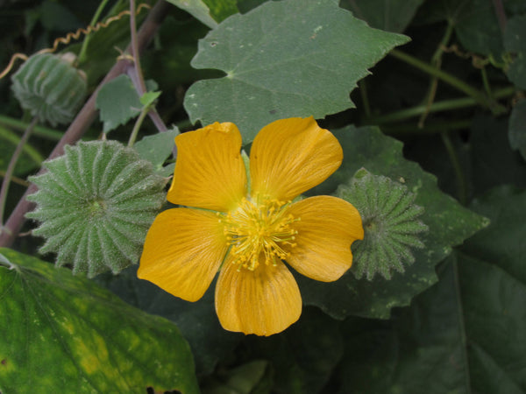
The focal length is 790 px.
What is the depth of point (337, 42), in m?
0.144
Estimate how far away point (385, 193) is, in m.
0.140
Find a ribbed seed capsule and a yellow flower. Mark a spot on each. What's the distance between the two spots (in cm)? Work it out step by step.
Ribbed seed capsule: at (96, 206), depth ≈ 13.4 cm
Yellow flower: at (252, 222), depth ≈ 13.9 cm
Difference in the image plane ≈ 2.6 cm
Depth difference = 13.9 - 13.4 = 0.5 cm
Distance = sqrt(difference in the image plane^2 + depth difference^2) = sqrt(2.6^2 + 0.5^2) = 2.6 cm
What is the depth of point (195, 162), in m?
0.127
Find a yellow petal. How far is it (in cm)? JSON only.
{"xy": [292, 158], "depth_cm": 13.3}
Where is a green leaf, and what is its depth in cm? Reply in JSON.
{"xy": [433, 216], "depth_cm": 16.3}
